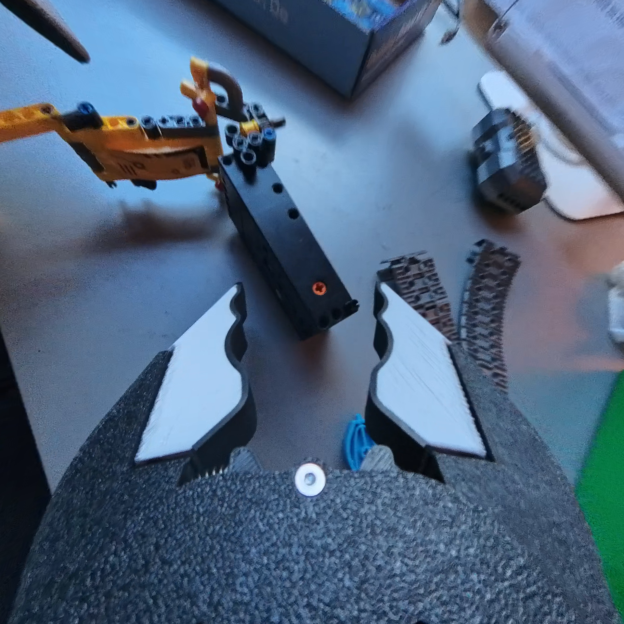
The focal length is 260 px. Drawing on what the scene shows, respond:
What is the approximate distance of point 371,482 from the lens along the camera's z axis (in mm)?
51

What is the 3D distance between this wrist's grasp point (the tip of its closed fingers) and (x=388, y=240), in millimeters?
111

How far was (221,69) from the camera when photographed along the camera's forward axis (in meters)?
0.127

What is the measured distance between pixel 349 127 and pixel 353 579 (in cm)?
31.7

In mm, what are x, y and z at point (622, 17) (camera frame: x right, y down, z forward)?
(242, -229, 204)

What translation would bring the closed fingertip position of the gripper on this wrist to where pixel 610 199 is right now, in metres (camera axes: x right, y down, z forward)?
(0.356, -0.120, 0.160)

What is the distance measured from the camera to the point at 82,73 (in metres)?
0.210

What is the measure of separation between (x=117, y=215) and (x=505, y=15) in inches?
14.67

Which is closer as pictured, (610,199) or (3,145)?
(3,145)

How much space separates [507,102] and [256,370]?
1.465ft

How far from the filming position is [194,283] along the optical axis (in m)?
0.178

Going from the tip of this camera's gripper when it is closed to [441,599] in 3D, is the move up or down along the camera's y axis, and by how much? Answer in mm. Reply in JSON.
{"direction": "down", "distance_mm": 56}

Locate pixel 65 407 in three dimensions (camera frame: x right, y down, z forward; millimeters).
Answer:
(-133, 51, 141)

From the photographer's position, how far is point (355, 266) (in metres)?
0.211

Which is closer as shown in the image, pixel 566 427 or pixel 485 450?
pixel 485 450

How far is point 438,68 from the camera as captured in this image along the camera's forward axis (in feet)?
1.091

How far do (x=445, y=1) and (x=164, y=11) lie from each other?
409 millimetres

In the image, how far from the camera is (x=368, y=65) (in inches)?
9.87

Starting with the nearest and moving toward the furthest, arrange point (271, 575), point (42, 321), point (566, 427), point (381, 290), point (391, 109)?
point (271, 575)
point (381, 290)
point (42, 321)
point (566, 427)
point (391, 109)

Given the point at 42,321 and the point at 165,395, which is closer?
the point at 165,395

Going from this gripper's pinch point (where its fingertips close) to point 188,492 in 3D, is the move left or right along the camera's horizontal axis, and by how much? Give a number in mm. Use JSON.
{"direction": "left", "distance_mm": 23}

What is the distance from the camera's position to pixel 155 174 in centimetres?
16.1

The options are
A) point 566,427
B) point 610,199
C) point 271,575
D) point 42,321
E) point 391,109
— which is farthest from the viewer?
point 610,199

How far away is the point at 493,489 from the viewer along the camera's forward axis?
0.054 metres

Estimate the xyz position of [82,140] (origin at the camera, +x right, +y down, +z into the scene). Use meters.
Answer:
(-0.120, -0.089, 0.136)

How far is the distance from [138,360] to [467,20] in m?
0.426

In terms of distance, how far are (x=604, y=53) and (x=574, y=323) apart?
0.223 metres
